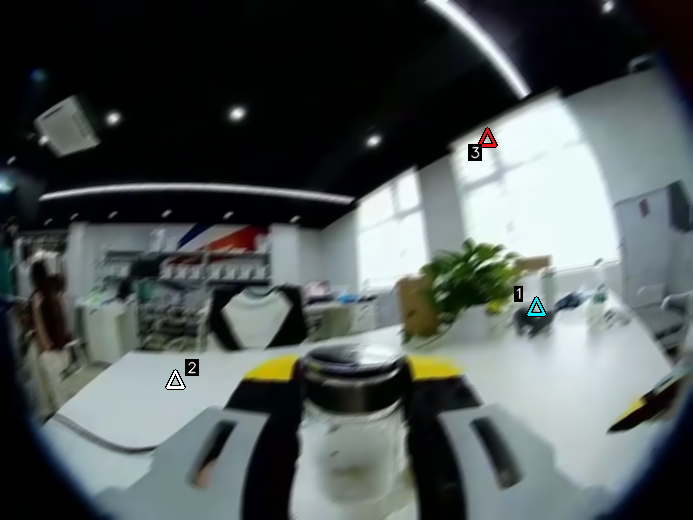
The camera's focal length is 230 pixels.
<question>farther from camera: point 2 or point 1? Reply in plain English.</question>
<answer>Point 1 is more distant.</answer>
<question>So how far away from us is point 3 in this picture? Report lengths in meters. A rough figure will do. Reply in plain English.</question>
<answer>Point 3 sits about 2.1 m away.</answer>
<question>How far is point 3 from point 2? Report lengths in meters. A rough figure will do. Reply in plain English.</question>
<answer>Close to 3.1 m.</answer>
